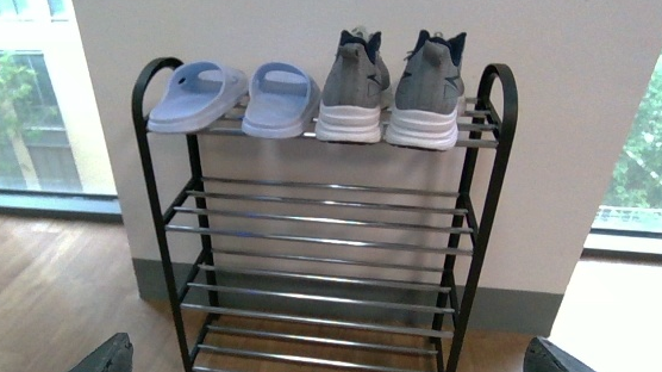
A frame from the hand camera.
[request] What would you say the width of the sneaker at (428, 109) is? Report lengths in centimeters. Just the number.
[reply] 7.8
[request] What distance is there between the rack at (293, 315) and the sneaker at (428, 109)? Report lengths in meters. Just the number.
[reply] 0.623
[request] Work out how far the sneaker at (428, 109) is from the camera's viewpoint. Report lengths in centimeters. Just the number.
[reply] 55.4
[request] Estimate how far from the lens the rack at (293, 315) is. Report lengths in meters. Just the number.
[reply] 1.067
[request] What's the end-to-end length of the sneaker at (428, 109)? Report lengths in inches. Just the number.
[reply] 5.2
